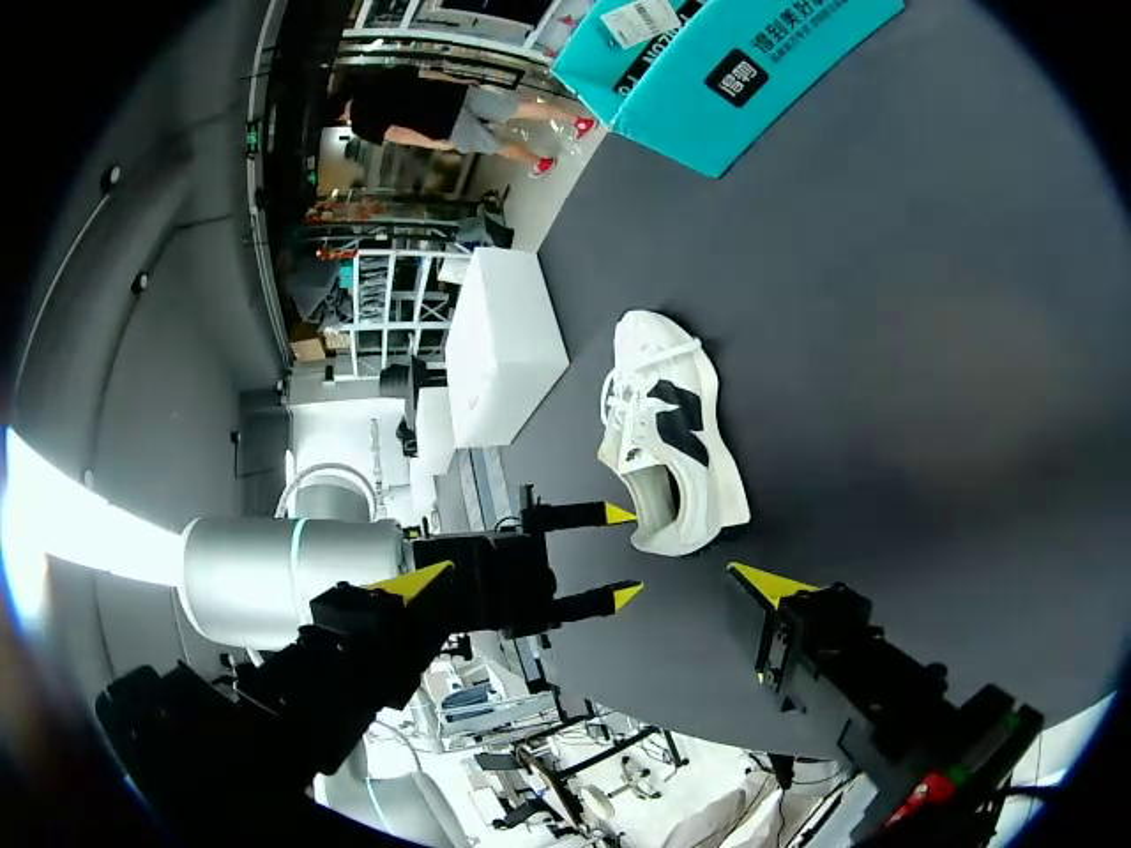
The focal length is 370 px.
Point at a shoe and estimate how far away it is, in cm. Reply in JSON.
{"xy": [661, 442], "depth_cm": 35.0}
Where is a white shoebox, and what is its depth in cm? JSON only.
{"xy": [504, 352], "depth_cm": 59.5}
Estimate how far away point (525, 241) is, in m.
2.740
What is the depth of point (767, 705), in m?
0.323
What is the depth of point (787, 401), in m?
0.319
